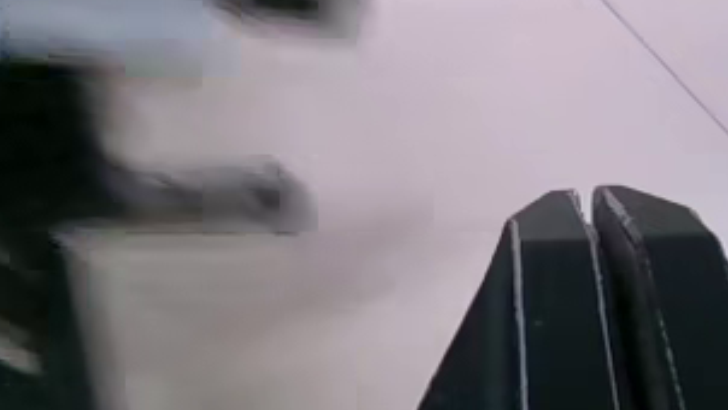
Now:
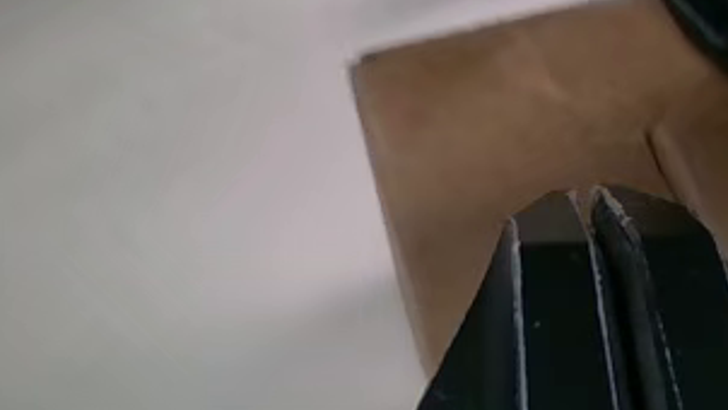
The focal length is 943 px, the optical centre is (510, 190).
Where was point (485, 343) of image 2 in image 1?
on the gripper
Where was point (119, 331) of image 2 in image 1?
out of view
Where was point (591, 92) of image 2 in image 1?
out of view
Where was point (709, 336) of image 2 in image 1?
on the gripper
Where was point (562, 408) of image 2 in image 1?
on the gripper
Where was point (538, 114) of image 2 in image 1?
out of view
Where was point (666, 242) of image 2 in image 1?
on the gripper
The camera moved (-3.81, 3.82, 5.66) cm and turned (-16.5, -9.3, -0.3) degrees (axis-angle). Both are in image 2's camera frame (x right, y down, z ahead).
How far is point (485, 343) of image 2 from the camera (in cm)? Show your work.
Same point in image 1: it moves with the camera, so can't triangulate
Depth by eye: about 6.9 cm
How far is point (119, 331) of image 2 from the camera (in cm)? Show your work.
Same point in image 1: out of view, so can't triangulate
Depth by eye: about 16.3 cm
